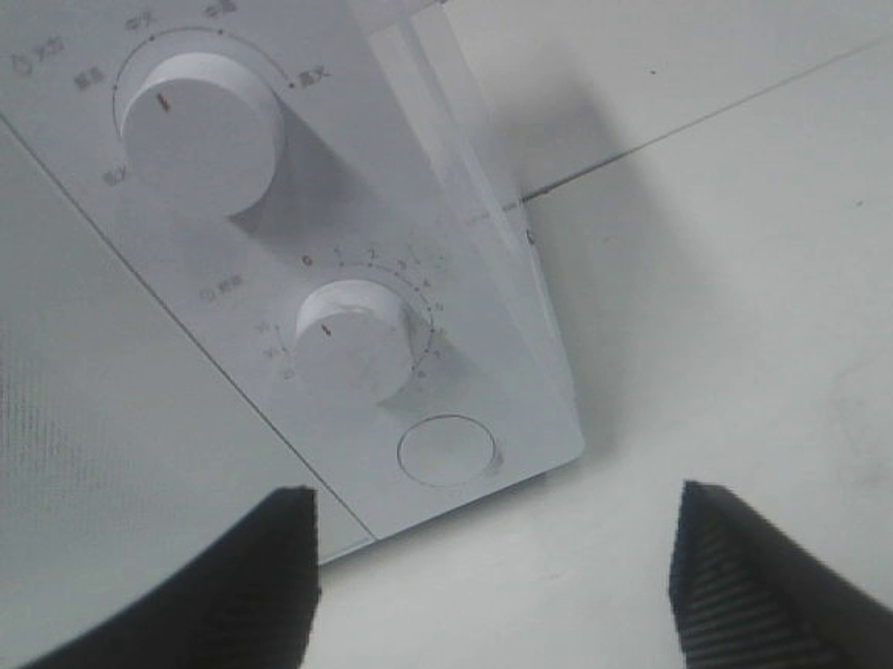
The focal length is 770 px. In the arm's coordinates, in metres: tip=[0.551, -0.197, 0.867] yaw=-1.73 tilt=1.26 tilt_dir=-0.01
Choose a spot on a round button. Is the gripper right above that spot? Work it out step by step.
Round button: at (451, 451)
Spot straight below the gripper: below the picture
Gap right in the picture ≈ -0.058 m
Gap up in the picture ≈ 0.116 m
Picture right, in the arm's axes = (cos(yaw), sin(yaw)) = (cos(-1.73), sin(-1.73)) = (-0.159, -0.987)
Picture up, in the arm's axes = (-sin(yaw), cos(yaw)) = (0.987, -0.159)
Move = gap right · picture right + gap up · picture up = -0.058 · (-0.159, -0.987) + 0.116 · (0.987, -0.159) = (0.124, 0.039) m
Target = tip + move = (0.551, -0.197) + (0.124, 0.039) = (0.675, -0.158) m
Distance to move = √(0.124² + 0.039²) = 0.130 m
Lined up (within 0.02 m)? 0.130 ≥ 0.02, so no
